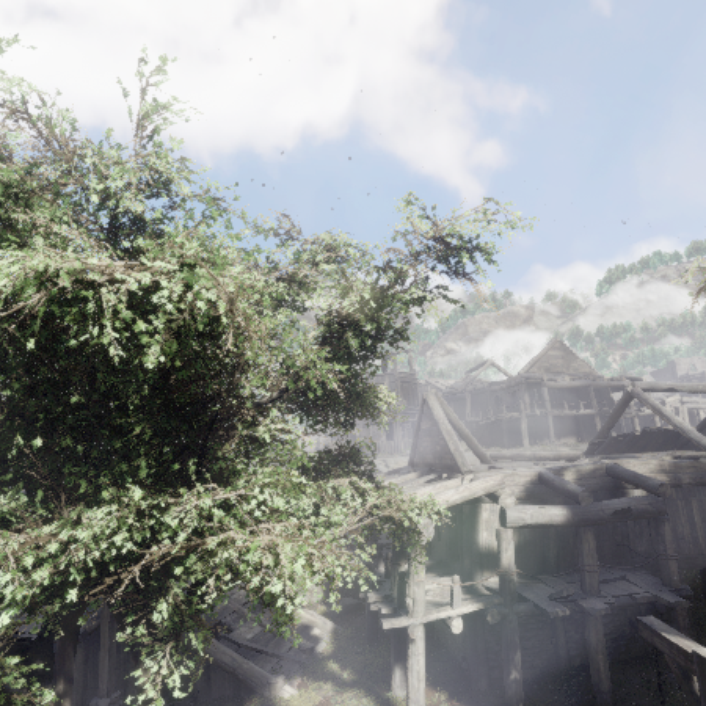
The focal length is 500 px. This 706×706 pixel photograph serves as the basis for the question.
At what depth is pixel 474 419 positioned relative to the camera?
40127 millimetres

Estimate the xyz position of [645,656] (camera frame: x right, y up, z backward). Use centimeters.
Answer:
(861, -895, -1410)

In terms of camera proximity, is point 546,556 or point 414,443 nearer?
point 546,556

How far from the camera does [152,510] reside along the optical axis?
5679 millimetres

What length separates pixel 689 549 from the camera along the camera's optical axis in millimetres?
15108

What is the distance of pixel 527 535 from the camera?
1485 centimetres

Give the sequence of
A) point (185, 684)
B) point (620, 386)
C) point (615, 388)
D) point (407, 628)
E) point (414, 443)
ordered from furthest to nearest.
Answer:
1. point (615, 388)
2. point (620, 386)
3. point (414, 443)
4. point (185, 684)
5. point (407, 628)

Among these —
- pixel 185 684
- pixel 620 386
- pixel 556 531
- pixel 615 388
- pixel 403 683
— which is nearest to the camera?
pixel 403 683

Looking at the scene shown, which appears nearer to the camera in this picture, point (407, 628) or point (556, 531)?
point (407, 628)

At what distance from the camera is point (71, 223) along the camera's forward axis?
513 cm

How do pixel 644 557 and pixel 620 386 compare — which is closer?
pixel 644 557

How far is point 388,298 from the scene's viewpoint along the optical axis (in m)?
8.03

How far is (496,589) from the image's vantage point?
1346cm

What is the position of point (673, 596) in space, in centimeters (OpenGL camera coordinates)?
(808, -616, -1204)

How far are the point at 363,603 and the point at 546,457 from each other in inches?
422

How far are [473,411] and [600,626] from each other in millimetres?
32273

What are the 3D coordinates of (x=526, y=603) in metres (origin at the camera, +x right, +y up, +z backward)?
(4.39, -6.33, -12.29)

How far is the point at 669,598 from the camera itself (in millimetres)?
11932

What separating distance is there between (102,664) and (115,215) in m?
13.5

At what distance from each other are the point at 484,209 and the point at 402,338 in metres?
2.61

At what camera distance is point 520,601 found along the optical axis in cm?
1305

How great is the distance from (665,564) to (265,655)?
12367mm

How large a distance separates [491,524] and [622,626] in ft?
16.0
